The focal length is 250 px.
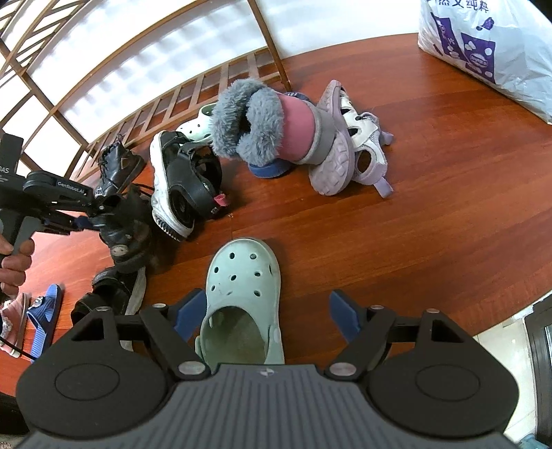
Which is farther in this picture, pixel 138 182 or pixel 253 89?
pixel 138 182

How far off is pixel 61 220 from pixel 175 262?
168 millimetres

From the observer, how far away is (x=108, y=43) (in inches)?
17.33

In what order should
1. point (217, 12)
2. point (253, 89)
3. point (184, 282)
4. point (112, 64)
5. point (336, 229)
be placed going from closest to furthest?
point (253, 89)
point (336, 229)
point (184, 282)
point (217, 12)
point (112, 64)

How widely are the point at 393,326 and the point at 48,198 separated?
1.006ft

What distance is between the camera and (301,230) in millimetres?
290

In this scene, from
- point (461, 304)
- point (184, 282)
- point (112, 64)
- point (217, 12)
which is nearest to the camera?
point (461, 304)

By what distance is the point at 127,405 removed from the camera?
0.123 feet

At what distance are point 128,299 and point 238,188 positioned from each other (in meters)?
0.220

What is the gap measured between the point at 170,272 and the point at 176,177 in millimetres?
126

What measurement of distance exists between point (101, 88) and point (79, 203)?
22.67 inches

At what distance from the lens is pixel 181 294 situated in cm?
30.1

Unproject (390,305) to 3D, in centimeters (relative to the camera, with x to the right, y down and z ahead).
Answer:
(11.3, 6.9, 21.3)

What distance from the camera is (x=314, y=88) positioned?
443 millimetres

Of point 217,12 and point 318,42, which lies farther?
point 318,42

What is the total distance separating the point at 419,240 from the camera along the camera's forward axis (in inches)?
9.20

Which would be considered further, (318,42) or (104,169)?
(318,42)

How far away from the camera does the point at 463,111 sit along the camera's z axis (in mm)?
294

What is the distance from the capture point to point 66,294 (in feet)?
1.316

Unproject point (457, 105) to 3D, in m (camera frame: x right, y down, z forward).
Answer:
(0.316, -0.209, 0.304)

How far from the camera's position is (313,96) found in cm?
42.8

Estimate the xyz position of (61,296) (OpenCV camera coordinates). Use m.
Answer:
(-0.444, 0.141, 0.405)

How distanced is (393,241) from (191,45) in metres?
0.643
